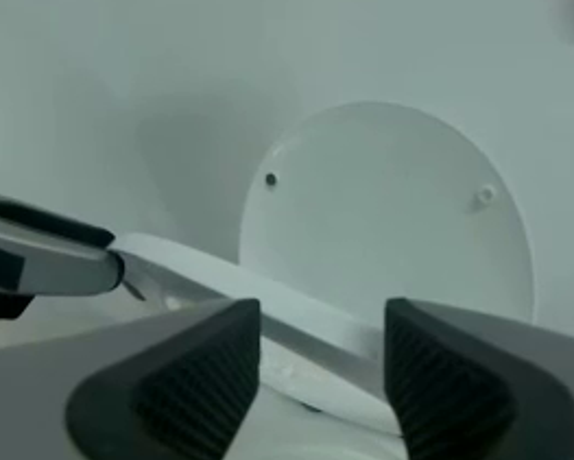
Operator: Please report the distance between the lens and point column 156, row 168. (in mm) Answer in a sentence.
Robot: From the viewpoint of this photo, point column 156, row 168 is 900 mm away.
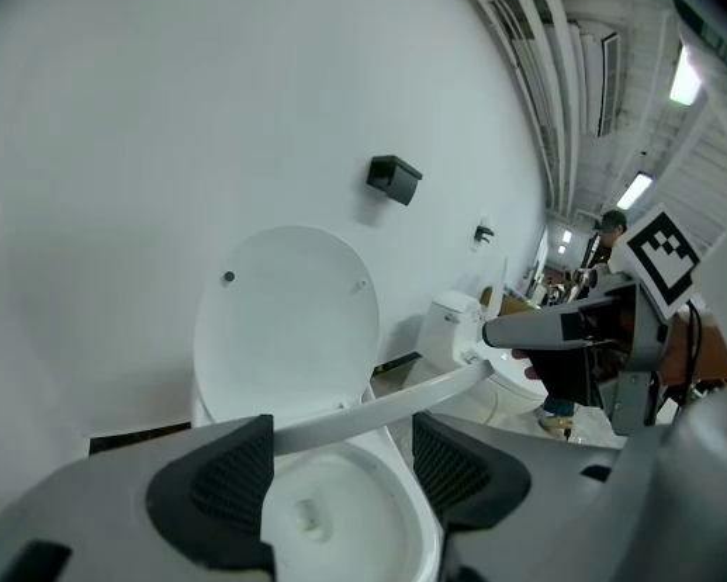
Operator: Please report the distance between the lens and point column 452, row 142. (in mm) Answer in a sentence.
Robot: From the viewpoint of this photo, point column 452, row 142 is 946 mm away.
